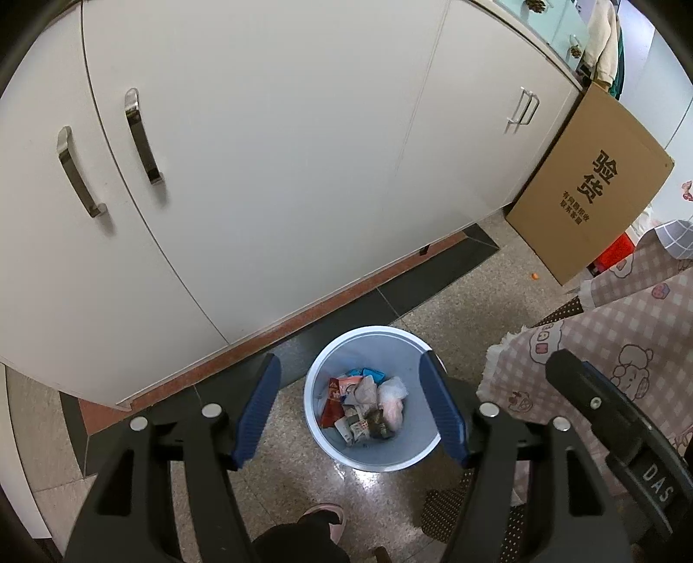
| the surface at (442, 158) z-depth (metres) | 0.452 |
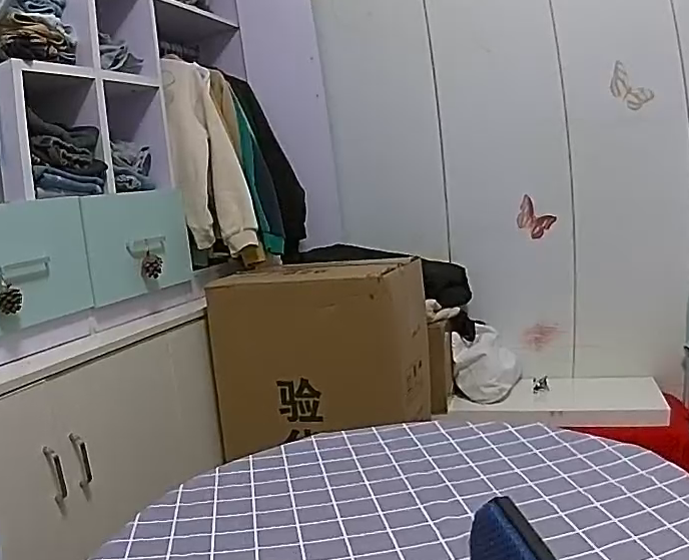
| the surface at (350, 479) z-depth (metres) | 0.609 |
